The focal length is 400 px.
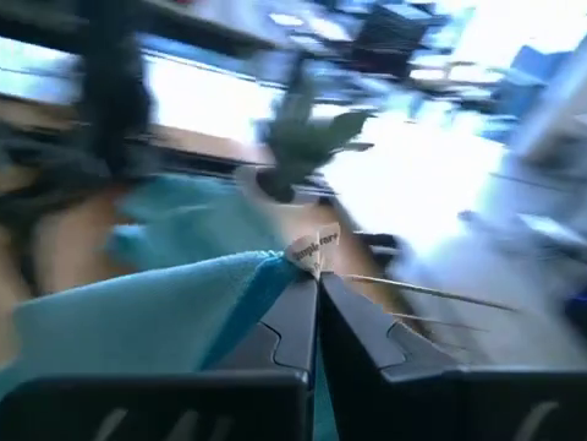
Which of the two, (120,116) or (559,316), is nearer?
(120,116)

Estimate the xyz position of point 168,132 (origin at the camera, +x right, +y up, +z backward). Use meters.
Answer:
(-0.210, 0.146, -0.656)

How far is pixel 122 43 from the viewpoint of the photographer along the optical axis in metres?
0.444

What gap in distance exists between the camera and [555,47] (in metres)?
3.241

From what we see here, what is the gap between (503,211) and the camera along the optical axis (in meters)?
3.372

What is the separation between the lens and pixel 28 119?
545 millimetres

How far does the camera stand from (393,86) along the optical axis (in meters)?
3.051

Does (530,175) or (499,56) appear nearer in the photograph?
(499,56)

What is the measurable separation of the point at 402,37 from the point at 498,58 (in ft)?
3.056

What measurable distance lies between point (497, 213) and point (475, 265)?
1.017 meters

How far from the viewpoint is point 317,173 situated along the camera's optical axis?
19.57 inches

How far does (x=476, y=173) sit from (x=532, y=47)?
43.34 inches

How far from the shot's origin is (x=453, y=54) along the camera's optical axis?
306.2 centimetres

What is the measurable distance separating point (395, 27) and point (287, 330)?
308.7 cm

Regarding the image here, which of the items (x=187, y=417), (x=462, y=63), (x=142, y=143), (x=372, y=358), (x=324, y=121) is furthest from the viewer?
(x=462, y=63)

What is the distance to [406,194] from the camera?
2.936 metres

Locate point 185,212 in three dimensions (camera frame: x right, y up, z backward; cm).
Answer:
(-13.2, 1.0, -47.8)

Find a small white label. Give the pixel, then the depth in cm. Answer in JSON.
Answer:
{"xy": [311, 250], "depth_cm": 10.7}
